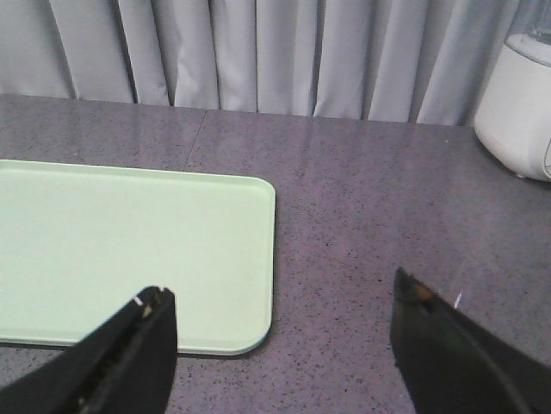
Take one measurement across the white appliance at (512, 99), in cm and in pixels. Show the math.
Real size ≈ 23.4 cm
Edges: (512, 22), (512, 170)
Size in pixels = 170 − 22 = 148 px
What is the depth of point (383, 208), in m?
0.544
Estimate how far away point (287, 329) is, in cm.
37.5
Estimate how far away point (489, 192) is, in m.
0.593
